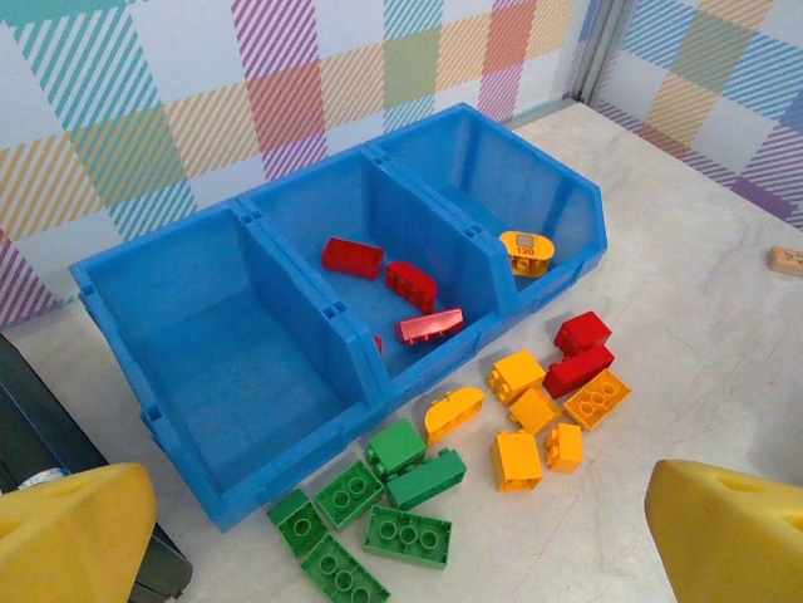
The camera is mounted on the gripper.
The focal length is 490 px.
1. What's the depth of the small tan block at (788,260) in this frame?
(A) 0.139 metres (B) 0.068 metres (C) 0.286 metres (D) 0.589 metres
(D)
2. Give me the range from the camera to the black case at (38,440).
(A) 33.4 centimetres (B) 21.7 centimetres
(B)
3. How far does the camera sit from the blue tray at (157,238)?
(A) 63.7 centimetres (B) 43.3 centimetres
(B)
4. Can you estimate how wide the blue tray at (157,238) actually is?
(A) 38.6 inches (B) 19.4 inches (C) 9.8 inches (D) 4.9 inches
(C)
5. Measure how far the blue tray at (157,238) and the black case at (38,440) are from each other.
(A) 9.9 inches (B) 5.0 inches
(A)
